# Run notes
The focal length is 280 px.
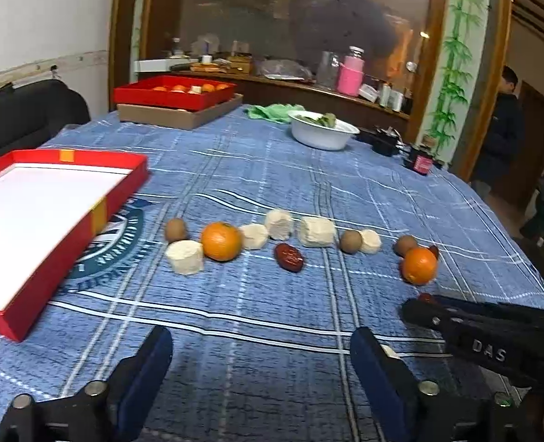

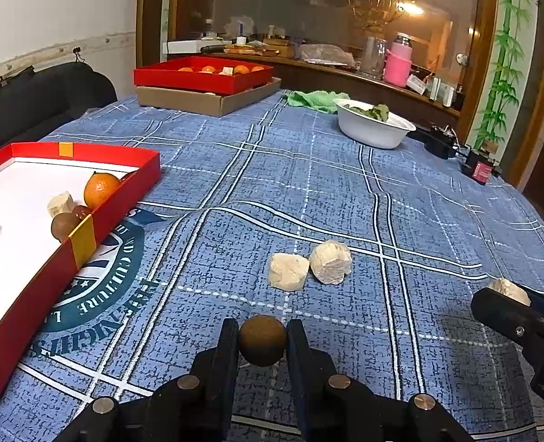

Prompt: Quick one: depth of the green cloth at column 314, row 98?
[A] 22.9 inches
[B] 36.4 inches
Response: [A]

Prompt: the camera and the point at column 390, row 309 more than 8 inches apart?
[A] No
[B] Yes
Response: [A]

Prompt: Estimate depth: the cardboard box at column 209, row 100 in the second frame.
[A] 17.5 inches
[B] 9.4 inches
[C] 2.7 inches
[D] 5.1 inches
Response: [A]

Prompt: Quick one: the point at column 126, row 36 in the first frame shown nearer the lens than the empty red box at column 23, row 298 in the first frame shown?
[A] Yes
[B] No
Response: [B]

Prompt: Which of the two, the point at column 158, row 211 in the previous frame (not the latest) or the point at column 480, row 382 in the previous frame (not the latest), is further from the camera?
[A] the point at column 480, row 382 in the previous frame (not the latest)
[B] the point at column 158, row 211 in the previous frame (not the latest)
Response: [B]

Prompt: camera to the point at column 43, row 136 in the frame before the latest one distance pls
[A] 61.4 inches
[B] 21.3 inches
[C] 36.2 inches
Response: [C]

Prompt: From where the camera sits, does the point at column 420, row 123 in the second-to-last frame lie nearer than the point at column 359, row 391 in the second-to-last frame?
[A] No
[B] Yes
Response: [A]

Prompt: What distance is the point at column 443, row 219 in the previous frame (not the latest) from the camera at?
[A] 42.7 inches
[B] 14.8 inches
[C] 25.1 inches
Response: [B]

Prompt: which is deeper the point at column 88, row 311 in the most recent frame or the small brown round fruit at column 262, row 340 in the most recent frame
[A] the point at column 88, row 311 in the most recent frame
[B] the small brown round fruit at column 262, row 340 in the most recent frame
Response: [A]

